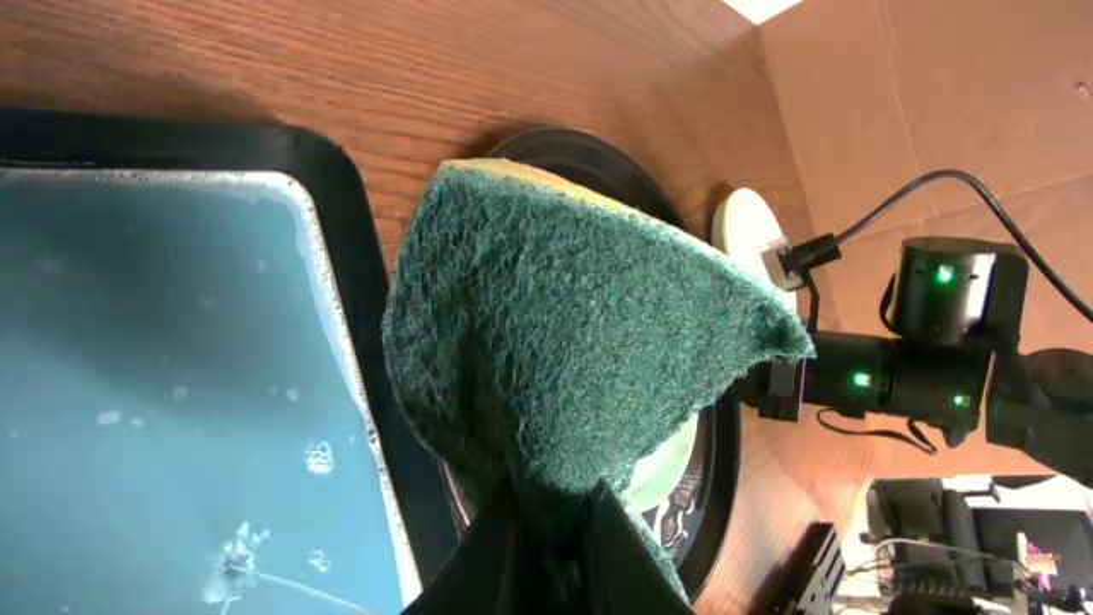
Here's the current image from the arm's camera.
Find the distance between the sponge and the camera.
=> Approximately 3.4 inches
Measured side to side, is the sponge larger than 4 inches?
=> No
